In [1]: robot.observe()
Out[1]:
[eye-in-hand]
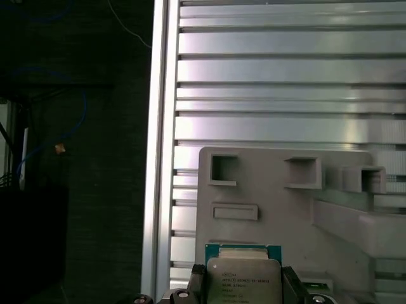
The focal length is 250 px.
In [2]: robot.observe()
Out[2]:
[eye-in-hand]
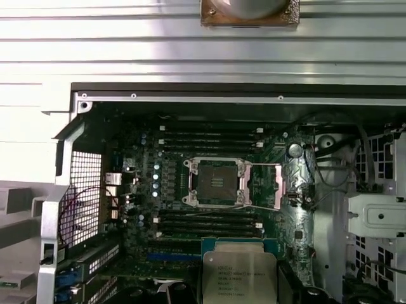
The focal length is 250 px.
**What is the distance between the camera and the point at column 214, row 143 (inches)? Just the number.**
14.8

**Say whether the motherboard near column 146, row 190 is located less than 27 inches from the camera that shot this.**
yep

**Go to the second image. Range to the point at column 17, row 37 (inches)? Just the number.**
17.2

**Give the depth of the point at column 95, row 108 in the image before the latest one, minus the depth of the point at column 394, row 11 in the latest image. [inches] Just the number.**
32.0

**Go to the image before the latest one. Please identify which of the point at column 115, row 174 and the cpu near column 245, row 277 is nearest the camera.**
cpu near column 245, row 277

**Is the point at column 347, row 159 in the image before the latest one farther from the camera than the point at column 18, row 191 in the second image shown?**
nope

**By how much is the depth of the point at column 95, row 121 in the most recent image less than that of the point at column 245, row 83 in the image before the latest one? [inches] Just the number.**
2.2

